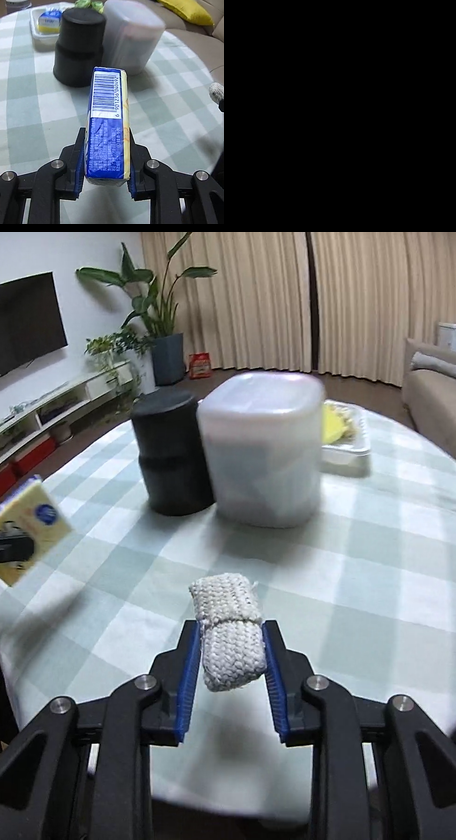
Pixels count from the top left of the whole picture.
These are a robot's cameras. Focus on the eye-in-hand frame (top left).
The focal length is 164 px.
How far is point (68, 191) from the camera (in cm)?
6.3
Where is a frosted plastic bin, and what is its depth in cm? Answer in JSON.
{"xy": [132, 39], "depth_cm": 24.6}
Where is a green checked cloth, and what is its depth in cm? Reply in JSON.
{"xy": [13, 94], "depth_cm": 23.7}
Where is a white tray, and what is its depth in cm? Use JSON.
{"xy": [45, 37], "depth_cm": 31.3}
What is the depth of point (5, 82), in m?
0.250
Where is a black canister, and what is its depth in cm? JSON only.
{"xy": [79, 49], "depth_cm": 23.0}
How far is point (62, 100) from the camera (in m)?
0.251
